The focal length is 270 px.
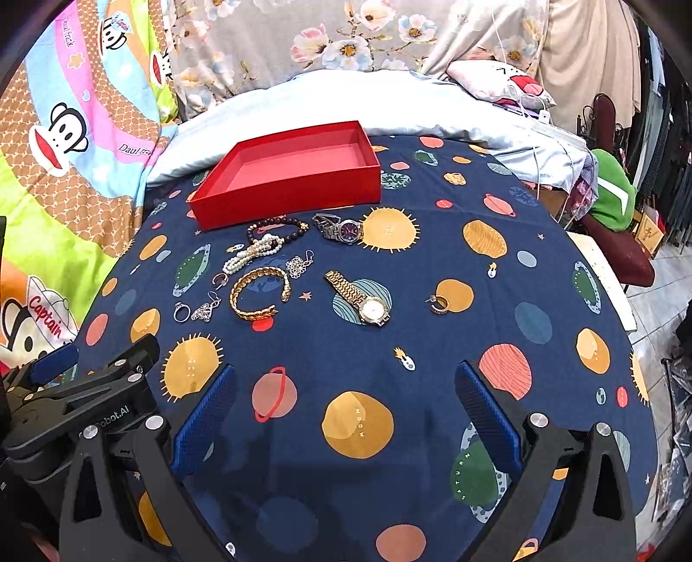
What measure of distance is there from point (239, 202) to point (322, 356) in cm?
21.3

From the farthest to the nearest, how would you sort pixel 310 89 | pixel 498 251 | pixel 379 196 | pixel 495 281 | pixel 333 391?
pixel 310 89 > pixel 379 196 > pixel 498 251 > pixel 495 281 > pixel 333 391

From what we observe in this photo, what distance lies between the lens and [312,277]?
9.78 inches

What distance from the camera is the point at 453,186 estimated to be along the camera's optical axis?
1.099ft

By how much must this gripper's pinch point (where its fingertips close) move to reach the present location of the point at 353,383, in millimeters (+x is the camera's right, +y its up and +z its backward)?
(3, -28, -51)

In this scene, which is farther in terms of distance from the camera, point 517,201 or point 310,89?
point 310,89

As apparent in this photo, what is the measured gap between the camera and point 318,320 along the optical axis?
21.8 cm

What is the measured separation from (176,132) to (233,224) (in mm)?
776

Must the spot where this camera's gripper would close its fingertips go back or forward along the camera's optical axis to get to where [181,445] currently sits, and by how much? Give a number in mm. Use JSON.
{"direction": "back", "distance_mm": 70}

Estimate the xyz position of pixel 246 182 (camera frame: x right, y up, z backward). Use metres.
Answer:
(-0.169, 0.181, -0.401)

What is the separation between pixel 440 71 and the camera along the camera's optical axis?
0.86 meters

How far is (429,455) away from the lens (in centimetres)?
14.1

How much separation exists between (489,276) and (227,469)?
272 millimetres

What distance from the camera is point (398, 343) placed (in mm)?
196

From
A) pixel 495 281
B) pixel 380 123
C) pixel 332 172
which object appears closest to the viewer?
pixel 495 281

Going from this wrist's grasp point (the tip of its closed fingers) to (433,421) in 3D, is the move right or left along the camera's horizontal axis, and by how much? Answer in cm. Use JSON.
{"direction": "right", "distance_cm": 5.5}

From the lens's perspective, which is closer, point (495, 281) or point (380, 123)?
point (495, 281)

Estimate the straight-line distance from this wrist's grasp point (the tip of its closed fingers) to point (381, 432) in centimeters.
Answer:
6.5

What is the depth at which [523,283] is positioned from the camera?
218 millimetres

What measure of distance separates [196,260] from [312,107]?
0.58 meters

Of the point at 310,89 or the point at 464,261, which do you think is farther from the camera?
the point at 310,89

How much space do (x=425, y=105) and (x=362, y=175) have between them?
54.1 cm

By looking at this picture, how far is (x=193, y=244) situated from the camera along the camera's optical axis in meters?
0.31

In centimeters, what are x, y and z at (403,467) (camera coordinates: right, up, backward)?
(3.5, -11.0, -13.9)

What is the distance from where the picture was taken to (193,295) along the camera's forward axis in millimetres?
249

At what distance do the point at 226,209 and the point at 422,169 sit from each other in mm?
289

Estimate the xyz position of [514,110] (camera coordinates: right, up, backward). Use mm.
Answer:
(611, 665, -671)
